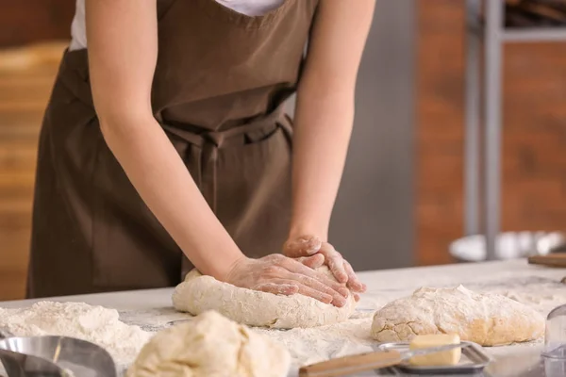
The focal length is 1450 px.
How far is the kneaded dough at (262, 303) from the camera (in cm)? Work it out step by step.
Edges: (173, 290), (349, 317)
True span ≈ 23.9 cm
Span in pixels = √((349 − 173)² + (317 − 290)²) = 178 px
Depth = focal length × true span ÷ span in pixels = 1450 × 23.9 ÷ 178 = 194.7 cm
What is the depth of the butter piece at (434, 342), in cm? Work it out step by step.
Edges: (410, 348), (459, 347)
True span ≈ 5.7 cm
Span in pixels = √((459 − 410)² + (348 − 347)²) = 49 px
Depth = focal length × true span ÷ span in pixels = 1450 × 5.7 ÷ 49 = 168.7 cm
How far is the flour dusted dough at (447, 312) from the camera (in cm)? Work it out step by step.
Edges: (374, 313), (545, 321)
True span ≈ 21.7 cm
Span in pixels = √((545 − 374)² + (321 − 313)²) = 171 px
Depth = focal length × true span ÷ span in pixels = 1450 × 21.7 ÷ 171 = 184.0 cm
